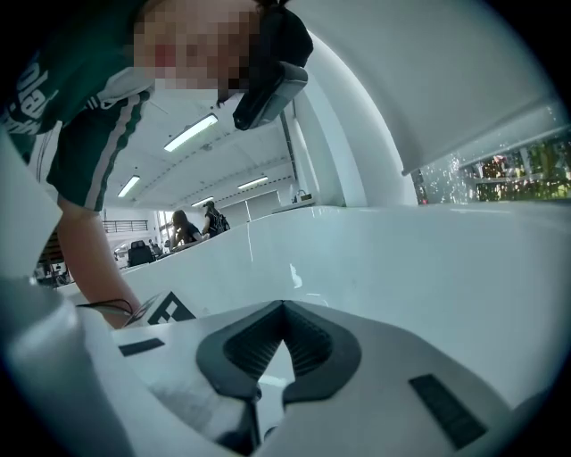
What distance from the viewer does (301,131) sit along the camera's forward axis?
76.70 inches

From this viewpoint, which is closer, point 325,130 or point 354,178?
point 354,178

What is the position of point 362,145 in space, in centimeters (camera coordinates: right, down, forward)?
(24.6, -27.8, 35.5)

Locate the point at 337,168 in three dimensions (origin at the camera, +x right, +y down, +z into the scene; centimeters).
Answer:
(22.1, -27.6, 52.4)

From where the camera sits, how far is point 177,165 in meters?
2.56

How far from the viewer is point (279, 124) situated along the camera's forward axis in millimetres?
2199

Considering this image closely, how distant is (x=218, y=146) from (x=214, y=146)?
0.272ft

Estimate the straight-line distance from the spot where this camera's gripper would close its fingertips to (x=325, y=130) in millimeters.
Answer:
673

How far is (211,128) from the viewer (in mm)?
1977

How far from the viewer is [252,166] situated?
3890 millimetres

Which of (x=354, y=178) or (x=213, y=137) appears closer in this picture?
(x=354, y=178)

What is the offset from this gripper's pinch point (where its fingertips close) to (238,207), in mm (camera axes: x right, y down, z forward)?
(-1889, -1061, 5083)

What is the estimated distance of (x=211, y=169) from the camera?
3.29 meters

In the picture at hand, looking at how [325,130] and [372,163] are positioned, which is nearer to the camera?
[372,163]

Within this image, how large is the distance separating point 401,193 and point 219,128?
2981 millimetres

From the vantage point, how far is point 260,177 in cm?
424.3

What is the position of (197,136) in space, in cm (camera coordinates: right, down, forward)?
(-170.5, -186.7, 200.1)

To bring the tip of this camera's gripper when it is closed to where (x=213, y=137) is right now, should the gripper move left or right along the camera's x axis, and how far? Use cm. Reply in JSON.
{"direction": "left", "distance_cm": 146.5}

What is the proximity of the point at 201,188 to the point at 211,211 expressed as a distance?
8.856 feet

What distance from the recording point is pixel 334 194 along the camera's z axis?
1.27 m

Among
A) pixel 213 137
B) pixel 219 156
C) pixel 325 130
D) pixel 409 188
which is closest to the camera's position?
pixel 409 188

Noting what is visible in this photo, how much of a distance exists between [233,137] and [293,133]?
1.25 m

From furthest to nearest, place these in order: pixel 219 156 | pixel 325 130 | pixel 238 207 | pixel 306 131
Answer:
1. pixel 238 207
2. pixel 219 156
3. pixel 306 131
4. pixel 325 130

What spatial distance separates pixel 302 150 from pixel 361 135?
6.319ft

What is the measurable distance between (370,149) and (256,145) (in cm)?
332.5

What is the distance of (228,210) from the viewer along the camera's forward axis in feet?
17.14
